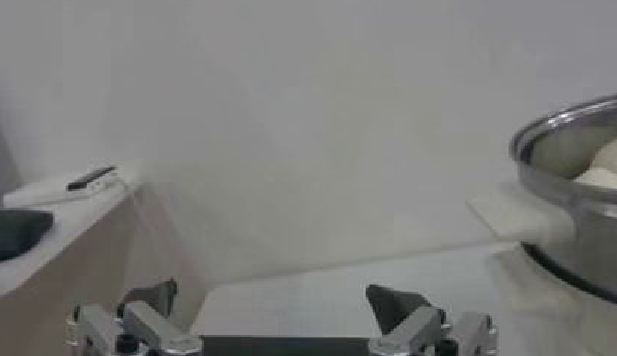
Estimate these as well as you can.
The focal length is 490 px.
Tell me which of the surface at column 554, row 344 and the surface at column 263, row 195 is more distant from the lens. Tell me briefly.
Farther: the surface at column 263, row 195
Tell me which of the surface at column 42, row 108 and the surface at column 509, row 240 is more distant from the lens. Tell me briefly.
Farther: the surface at column 42, row 108
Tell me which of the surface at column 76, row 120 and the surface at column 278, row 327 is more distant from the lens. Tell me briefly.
Farther: the surface at column 76, row 120
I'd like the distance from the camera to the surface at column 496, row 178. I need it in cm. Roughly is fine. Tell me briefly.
Roughly 70 centimeters.
